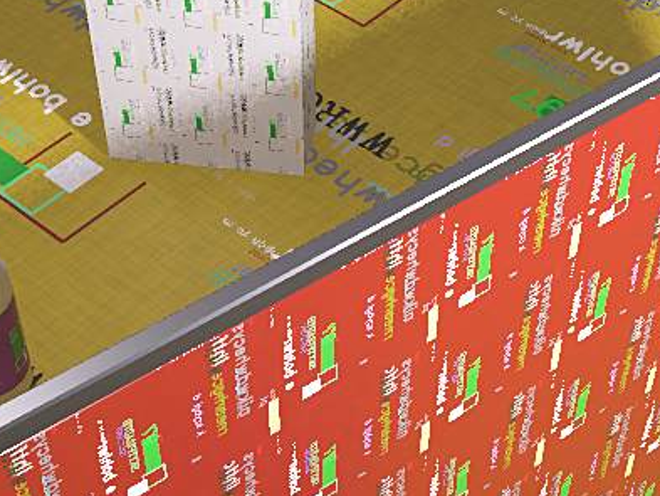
**At what distance from the camera does pixel (27, 357) appear in mm? Answer in a sentence.**
The scene depth at pixel (27, 357) is 1005 millimetres.

**How distant is the box at (202, 34) from pixel (328, 24) in mm? Answer in a sentence.**
In the real scene, pixel (328, 24) and the box at (202, 34) are separated by 243 millimetres, point to point.

**distance camera the box at (202, 34)
Answer in mm. Answer in a sentence.**
From where the picture was taken, the box at (202, 34) is about 1065 millimetres away.

